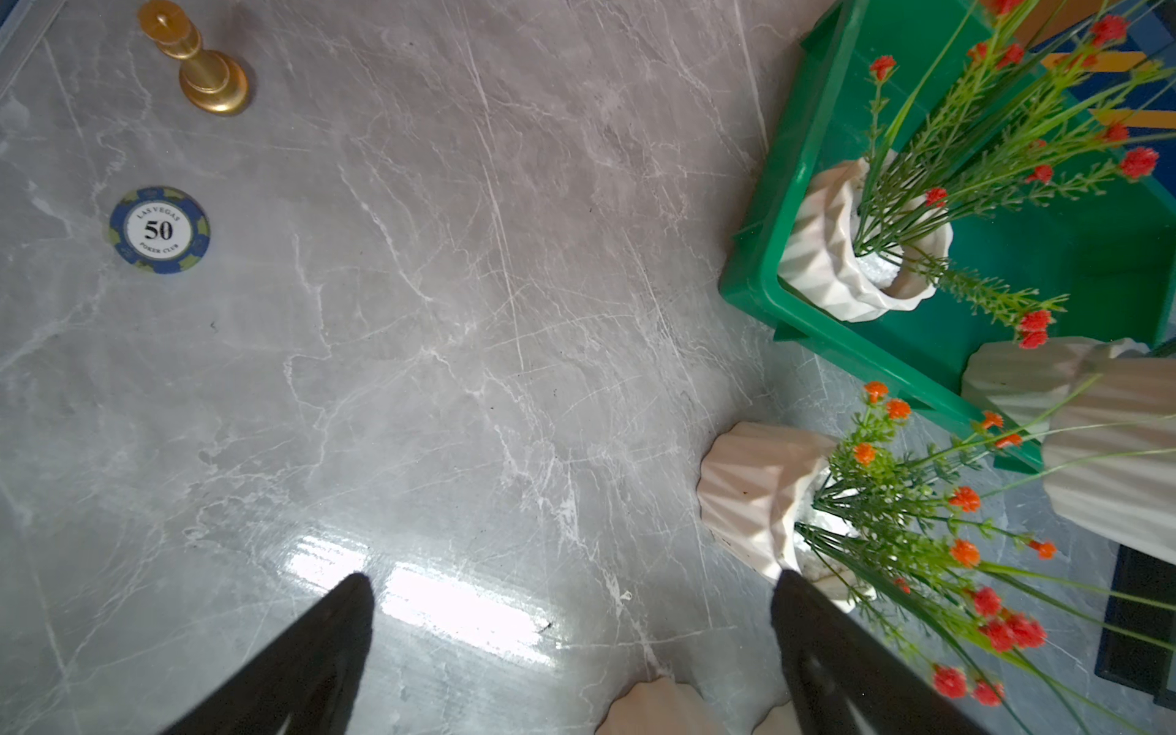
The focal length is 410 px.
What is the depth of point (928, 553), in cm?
15.6
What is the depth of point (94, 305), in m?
0.20
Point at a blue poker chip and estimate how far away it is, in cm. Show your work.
Location: (157, 218)
Edges: (158, 187), (158, 272)
Size in pixels = 272 - 187 = 85 px
True size ≈ 4.0 cm
Depth = focal length × true size / size in pixels = 410 × 4.0 / 85 = 19.3 cm
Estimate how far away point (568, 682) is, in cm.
26.2
